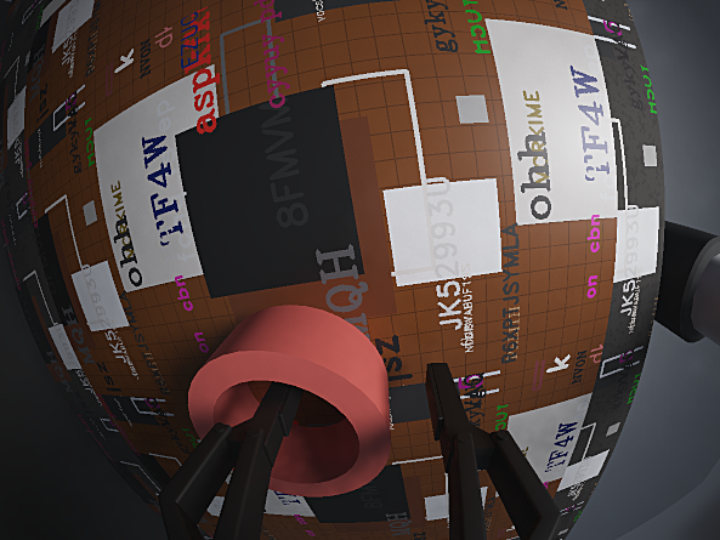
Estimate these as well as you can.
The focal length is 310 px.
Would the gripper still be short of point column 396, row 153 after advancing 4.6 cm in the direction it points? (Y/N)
N

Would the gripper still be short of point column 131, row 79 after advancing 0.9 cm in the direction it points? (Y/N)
Y

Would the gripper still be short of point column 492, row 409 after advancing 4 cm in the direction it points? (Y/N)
N

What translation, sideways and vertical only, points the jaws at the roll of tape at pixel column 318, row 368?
Left by 1.6 cm; up by 2.3 cm

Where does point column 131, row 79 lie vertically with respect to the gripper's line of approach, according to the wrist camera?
Up by 17.4 cm

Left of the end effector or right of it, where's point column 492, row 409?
Right

